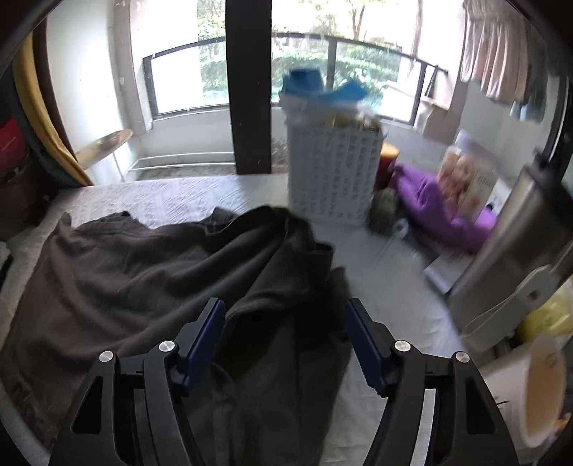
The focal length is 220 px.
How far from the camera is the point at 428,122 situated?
1.27m

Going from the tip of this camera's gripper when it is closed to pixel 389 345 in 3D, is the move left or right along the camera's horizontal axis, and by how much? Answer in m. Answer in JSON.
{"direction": "right", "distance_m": 0.040}

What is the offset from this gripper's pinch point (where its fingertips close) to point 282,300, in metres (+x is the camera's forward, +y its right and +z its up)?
(0.019, -0.003, -0.001)

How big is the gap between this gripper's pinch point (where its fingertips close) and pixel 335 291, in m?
0.05

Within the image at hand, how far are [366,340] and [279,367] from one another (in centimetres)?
7.8

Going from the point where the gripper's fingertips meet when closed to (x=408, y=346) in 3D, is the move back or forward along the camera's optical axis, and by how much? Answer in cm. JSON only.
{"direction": "back", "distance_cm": 5.9}

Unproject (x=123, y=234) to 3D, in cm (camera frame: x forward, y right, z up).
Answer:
(22.1, -20.0, 1.4)

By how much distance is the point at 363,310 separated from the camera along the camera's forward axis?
0.10m

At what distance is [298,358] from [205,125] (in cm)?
184.6

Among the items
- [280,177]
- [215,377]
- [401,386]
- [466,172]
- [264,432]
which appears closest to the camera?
[401,386]

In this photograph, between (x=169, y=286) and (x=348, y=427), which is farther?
(x=169, y=286)

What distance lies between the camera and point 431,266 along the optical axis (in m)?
0.19

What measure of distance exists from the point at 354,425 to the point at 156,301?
0.20 m

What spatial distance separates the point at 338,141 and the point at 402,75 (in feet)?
6.07

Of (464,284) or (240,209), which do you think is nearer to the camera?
(464,284)

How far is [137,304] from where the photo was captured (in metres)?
0.17

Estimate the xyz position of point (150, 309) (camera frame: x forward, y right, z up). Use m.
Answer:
(0.171, -0.124, -0.059)

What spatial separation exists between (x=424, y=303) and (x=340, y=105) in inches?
7.70

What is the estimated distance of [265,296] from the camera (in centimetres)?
14.8

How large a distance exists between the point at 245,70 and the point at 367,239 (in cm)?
28.6

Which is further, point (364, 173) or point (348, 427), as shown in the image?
point (364, 173)

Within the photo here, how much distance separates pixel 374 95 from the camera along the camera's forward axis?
4.459 feet

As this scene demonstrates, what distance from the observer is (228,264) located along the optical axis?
19.5 cm

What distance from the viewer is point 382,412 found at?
0.12 m

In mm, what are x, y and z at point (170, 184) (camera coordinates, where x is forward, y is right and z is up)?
(322, -190, 102)

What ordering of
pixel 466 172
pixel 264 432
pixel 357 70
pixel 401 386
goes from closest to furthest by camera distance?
1. pixel 401 386
2. pixel 264 432
3. pixel 466 172
4. pixel 357 70

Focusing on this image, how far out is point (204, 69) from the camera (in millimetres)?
1228
